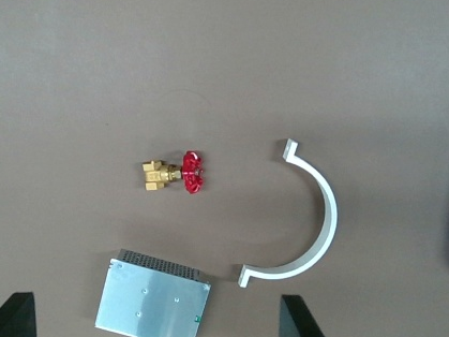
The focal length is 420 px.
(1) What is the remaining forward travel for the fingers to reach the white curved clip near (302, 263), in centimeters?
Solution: 36.1 centimeters.
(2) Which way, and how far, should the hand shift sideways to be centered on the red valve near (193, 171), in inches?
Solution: Right by 0.8 inches.
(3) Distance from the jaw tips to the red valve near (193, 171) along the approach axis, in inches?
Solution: 13.2 inches.
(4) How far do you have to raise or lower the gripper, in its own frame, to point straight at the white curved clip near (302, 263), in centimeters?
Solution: Down by 10.2 centimeters.
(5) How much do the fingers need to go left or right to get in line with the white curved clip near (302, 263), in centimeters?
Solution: Right by 16.3 centimeters.
